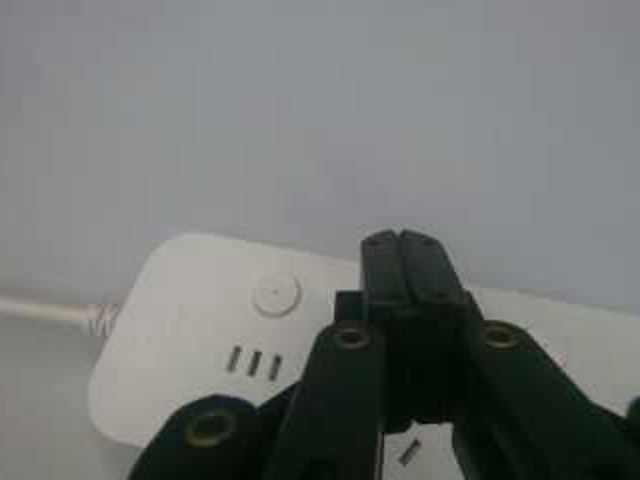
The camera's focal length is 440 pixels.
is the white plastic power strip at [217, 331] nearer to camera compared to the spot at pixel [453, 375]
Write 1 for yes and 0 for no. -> 0
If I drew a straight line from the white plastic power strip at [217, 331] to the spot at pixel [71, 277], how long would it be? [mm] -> Approx. 83 mm
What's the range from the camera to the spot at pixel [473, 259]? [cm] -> Approx. 17.1 cm
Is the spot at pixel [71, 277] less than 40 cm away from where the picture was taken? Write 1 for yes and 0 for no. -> 1
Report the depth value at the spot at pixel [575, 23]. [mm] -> Approx. 231 mm
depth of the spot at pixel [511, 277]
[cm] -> Approx. 16.6 cm
